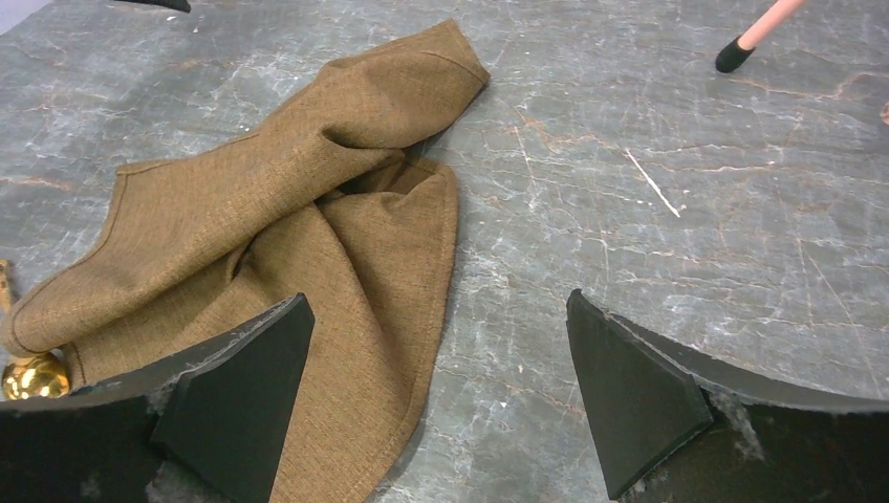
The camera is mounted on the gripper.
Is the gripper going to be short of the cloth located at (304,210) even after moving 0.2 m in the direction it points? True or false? false
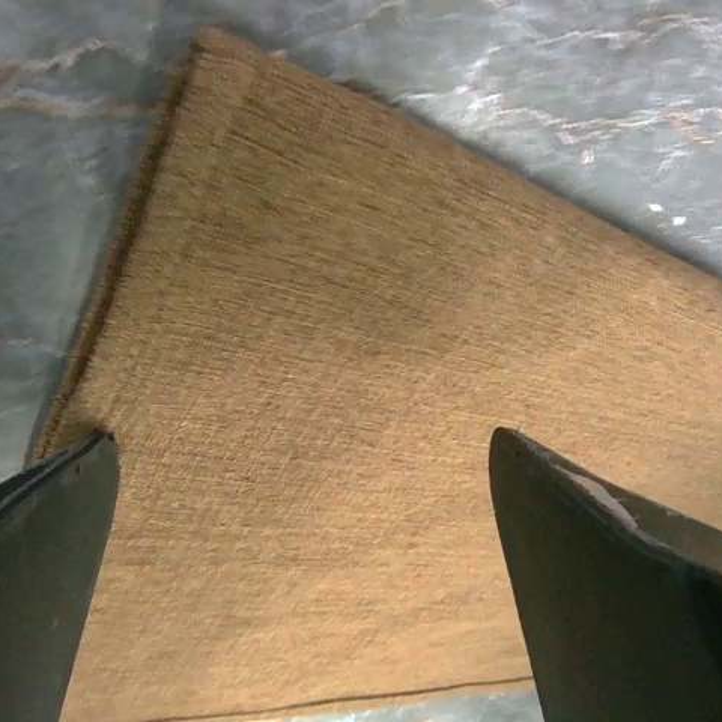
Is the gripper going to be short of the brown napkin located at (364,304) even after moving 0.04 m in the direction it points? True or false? false
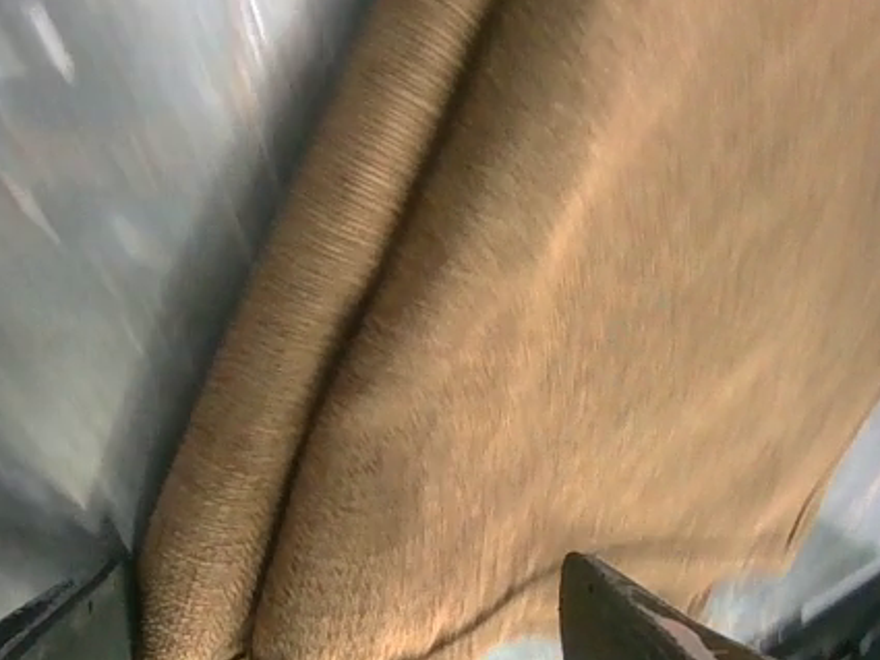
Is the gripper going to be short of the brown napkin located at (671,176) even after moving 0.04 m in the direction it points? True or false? true
